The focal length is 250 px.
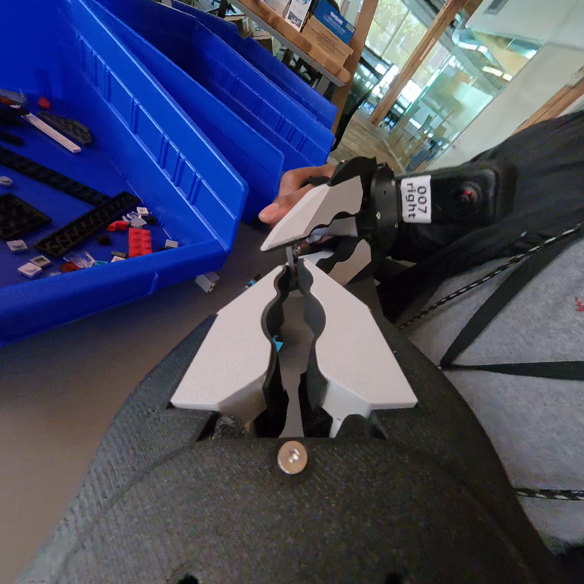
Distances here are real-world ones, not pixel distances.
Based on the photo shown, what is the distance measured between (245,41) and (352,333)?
721mm

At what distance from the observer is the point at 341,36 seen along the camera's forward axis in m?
1.12

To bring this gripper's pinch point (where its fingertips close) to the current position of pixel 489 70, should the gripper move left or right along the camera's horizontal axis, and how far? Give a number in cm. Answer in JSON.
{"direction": "right", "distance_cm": 339.8}

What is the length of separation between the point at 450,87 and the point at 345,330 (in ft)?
22.31

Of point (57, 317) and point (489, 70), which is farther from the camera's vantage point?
point (489, 70)

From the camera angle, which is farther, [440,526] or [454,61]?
[454,61]

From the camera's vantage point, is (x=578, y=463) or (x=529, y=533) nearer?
(x=529, y=533)

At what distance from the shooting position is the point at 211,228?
206 mm

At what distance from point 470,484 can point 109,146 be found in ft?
1.17

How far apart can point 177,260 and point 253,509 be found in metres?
0.16

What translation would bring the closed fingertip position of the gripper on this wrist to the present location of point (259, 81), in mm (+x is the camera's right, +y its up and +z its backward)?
(-52, 318, -237)

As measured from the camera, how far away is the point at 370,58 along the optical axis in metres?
1.79

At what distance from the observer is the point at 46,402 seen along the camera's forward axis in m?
0.14

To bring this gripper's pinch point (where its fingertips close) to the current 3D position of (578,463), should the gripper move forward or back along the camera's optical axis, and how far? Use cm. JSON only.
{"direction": "forward", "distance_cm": 2.7}

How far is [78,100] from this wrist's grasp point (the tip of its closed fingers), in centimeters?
31.1

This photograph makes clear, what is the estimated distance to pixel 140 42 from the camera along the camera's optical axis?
0.764 ft

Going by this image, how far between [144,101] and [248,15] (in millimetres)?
1328

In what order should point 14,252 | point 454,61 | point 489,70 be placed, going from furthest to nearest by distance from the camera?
1. point 454,61
2. point 489,70
3. point 14,252

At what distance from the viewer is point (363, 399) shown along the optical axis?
65 millimetres

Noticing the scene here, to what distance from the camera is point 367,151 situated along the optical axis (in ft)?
15.01

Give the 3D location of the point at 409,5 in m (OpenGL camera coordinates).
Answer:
(2.208, 5.377, -4.590)

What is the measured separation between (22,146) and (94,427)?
254 millimetres

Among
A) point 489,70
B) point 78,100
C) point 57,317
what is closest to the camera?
point 57,317

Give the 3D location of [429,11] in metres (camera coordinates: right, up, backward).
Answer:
(2.561, 5.239, -4.570)

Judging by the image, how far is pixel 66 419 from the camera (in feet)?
0.45

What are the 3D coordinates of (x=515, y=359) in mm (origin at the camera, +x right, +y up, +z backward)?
(211, -64, -232)

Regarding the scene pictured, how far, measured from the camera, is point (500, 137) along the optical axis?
3580 millimetres
